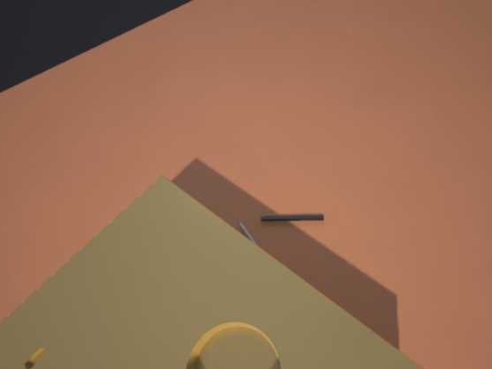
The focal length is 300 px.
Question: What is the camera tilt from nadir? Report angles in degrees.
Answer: 32°

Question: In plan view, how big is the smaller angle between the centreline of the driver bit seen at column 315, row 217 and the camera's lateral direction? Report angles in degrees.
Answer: 1°

